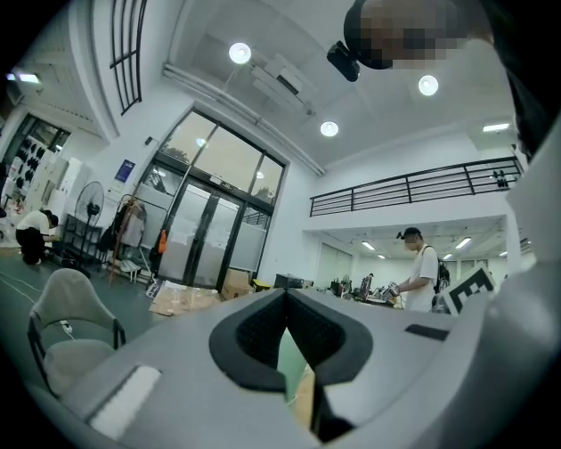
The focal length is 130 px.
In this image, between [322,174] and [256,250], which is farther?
[322,174]

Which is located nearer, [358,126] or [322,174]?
[358,126]

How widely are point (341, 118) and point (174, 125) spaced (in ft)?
14.636

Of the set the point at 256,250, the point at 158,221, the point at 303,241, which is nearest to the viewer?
the point at 158,221

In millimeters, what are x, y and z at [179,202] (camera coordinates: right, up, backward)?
(-2191, 469, -2507)

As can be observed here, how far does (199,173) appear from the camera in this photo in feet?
8.951

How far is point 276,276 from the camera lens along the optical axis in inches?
127.43

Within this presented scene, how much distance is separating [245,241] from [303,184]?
2.675 meters

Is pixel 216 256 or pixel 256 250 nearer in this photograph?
pixel 216 256

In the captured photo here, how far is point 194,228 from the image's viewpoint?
2680mm

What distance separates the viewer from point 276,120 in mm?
3690

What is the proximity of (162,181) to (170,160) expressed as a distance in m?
0.493

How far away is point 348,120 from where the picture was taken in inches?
122.11

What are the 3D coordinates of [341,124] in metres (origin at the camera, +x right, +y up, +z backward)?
(1.835, 3.029, -3.288)

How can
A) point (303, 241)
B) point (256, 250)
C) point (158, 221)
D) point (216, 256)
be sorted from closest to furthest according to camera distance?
1. point (158, 221)
2. point (216, 256)
3. point (256, 250)
4. point (303, 241)

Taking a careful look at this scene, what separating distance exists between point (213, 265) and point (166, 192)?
193.0 cm

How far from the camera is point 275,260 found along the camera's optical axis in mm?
3595

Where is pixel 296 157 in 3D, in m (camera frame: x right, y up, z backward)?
(0.519, 2.256, -4.205)

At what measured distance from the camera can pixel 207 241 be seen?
2.826 metres

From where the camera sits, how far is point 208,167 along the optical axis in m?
2.944

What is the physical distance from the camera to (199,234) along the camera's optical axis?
2737 millimetres

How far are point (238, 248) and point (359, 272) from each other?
247.82 inches

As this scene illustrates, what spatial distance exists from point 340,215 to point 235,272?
9.771ft
